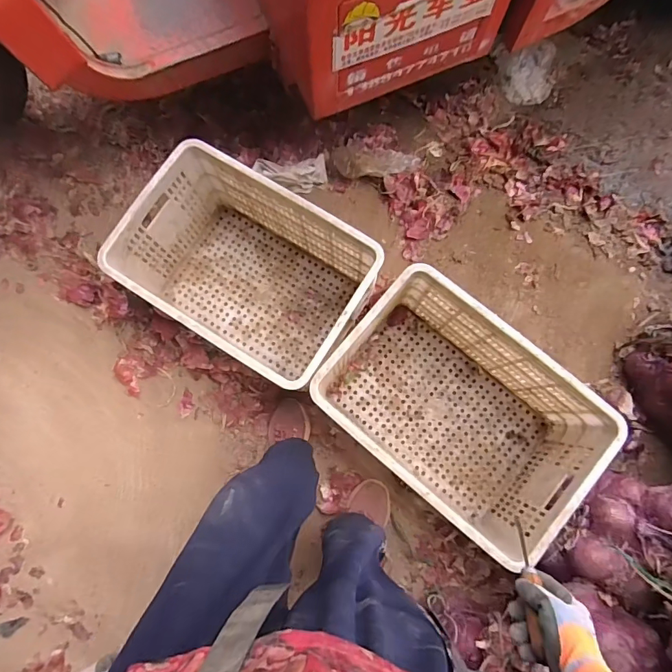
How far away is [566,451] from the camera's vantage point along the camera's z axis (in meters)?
0.931

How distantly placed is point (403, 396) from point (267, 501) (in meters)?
0.525

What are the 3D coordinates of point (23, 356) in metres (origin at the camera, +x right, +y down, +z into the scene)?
(-0.841, 0.055, 1.166)

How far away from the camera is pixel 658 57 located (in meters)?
1.247

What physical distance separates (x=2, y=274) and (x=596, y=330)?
1585mm

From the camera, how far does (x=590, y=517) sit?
0.812 m

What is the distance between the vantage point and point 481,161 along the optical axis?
119.3 cm

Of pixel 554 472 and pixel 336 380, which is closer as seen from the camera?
pixel 554 472

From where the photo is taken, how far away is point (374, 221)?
3.899 feet

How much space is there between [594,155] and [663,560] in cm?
102.0

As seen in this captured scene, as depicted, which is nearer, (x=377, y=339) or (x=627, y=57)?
(x=377, y=339)

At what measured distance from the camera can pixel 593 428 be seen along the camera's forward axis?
888 millimetres

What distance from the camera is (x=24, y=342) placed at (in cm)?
117.2

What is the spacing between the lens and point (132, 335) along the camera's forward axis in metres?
1.134

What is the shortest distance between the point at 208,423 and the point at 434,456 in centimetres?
57.8

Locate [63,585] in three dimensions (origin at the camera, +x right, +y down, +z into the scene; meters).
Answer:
(-0.668, 0.612, 1.063)

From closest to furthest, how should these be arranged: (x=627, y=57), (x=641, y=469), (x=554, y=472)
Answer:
(x=554, y=472)
(x=641, y=469)
(x=627, y=57)

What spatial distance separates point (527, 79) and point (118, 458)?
153.7cm

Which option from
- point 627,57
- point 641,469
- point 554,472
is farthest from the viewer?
point 627,57

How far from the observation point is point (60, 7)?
96.1 cm

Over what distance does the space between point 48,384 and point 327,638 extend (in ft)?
3.688

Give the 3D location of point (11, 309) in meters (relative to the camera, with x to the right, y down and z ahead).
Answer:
(-0.885, -0.073, 1.184)
